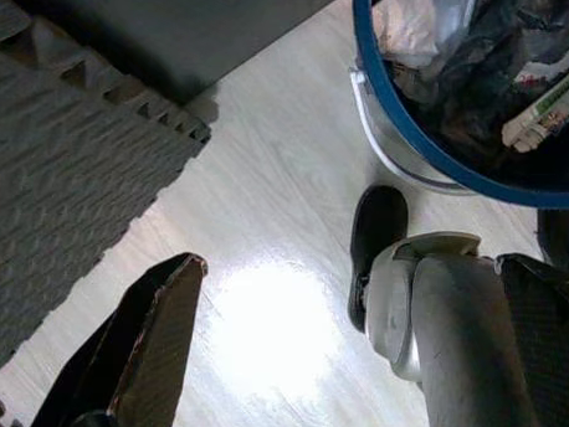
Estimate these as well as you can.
### Distance of the bucket at (x=500, y=163) relative to the spot at (x=137, y=149)?
A: 34.2 cm B: 7.7 cm C: 3.7 cm D: 16.2 cm
A

### Nearer to camera: the spot at (x=309, y=31), or the bucket at (x=500, y=163)?
A: the spot at (x=309, y=31) B: the bucket at (x=500, y=163)
B

### Which lies at the greater depth: the spot at (x=342, y=392) or the spot at (x=137, y=149)?
A: the spot at (x=342, y=392) B: the spot at (x=137, y=149)
A

### what depth is the spot at (x=372, y=399) at
A: 246.1 cm B: 158.4 cm C: 65.6 cm D: 101.9 cm
C

### The spot at (x=261, y=364) further away than the spot at (x=399, y=22)?
A: Yes B: No
A

### camera to the spot at (x=81, y=77) distance pls
A: 14.9 cm B: 29.5 cm C: 58.5 cm
B

### Tell me the distance between the spot at (x=372, y=399) and the spot at (x=261, y=364).
A: 14.9 cm B: 8.8 cm C: 25.4 cm D: 5.2 cm
A

### How far is the spot at (x=81, y=77) to the spot at (x=342, y=392)?
A: 167.2 cm B: 92.8 cm C: 51.5 cm D: 301.3 cm
C

